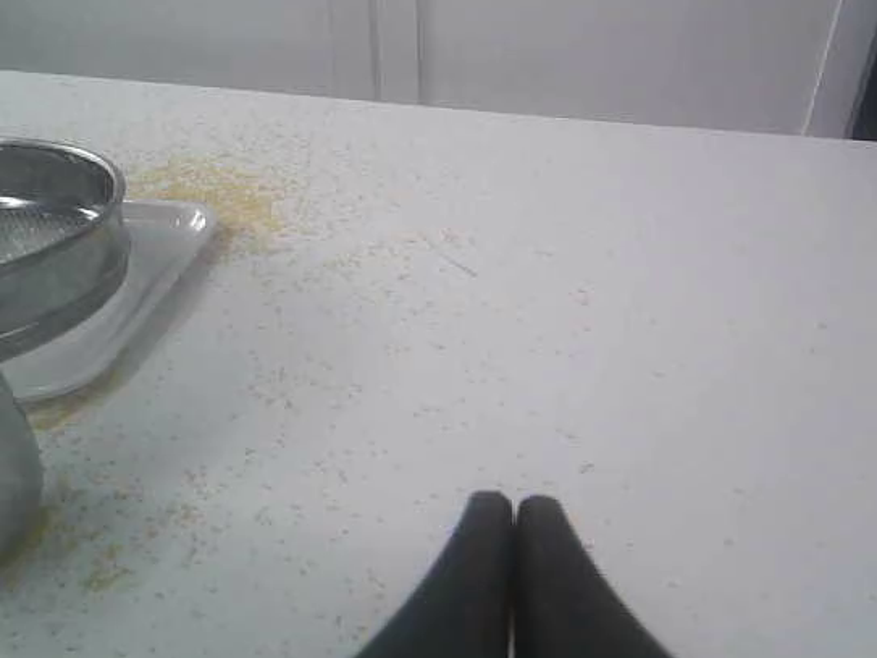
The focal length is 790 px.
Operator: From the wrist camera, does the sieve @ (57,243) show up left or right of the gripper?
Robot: Left.
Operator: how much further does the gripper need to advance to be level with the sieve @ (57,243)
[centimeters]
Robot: 28.1 centimetres.
